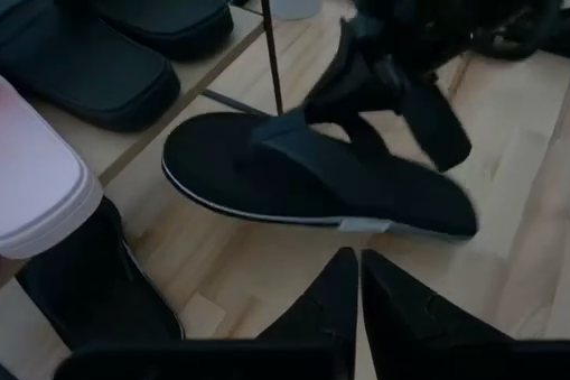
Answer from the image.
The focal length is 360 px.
From the camera, how far is the pink slide at (33, 188) in cm?
22.7 centimetres
Looking at the image, how far left or right of the fingertips is the pink slide at (33, 188) in cm?
left: 19.6 centimetres
lateral offset of the wide strap at (324, 156) from the gripper fingers in cm?
left: 1.2 centimetres
Question for the scene: gripper goes 40 centimetres ahead in its facing direction — is the wide strap at (324, 156) still beyond it? Return a boolean.
false
